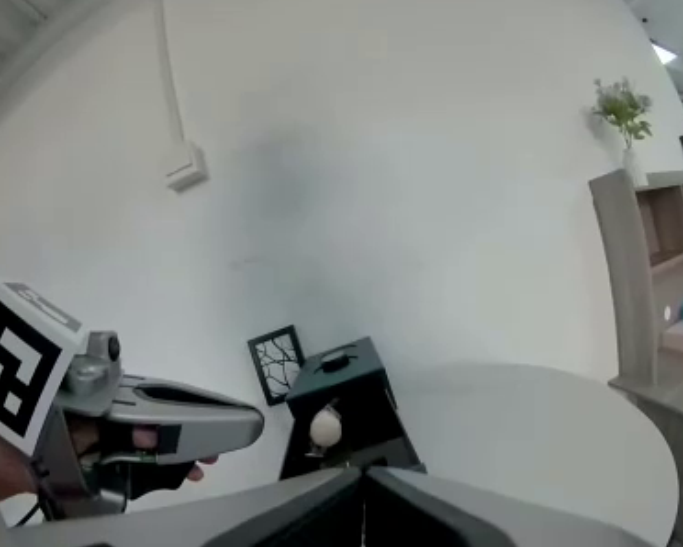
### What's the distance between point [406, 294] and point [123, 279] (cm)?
About 68.3 cm.

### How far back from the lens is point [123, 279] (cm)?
It's 60.5 cm away.

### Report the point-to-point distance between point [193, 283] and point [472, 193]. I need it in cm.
They're about 67.6 cm apart.

